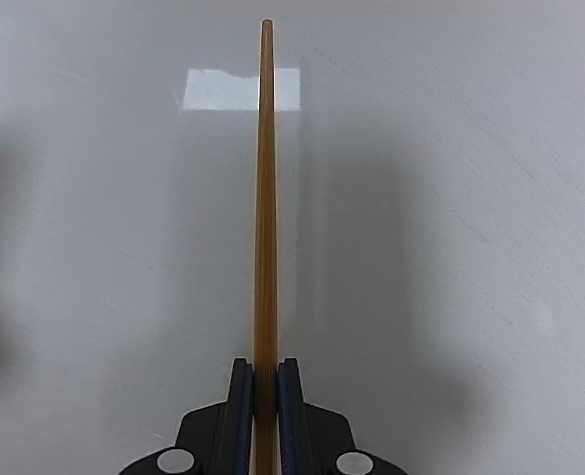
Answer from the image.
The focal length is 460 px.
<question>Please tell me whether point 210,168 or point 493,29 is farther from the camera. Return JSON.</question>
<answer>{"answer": "point 493,29"}</answer>
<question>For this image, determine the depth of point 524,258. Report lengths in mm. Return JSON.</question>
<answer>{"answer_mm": 180}</answer>
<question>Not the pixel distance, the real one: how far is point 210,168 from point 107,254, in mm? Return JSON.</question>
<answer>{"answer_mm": 58}</answer>
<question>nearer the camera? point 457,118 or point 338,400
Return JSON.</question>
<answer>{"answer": "point 338,400"}</answer>
